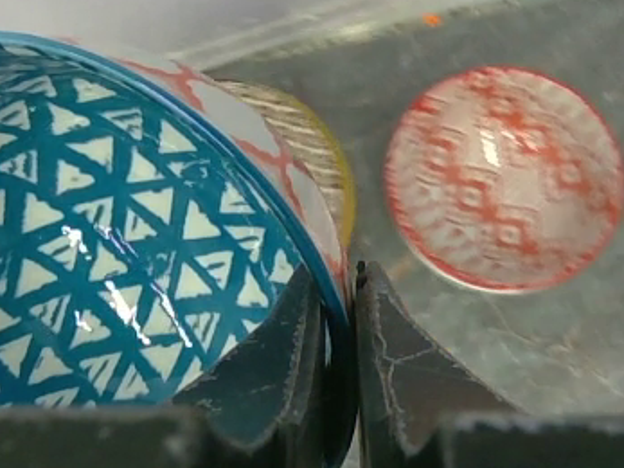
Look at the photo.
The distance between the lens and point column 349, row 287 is 126 mm.
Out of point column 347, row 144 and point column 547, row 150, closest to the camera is point column 547, row 150.
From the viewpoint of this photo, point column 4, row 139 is 161 mm away.
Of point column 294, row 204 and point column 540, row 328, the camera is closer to point column 294, row 204.
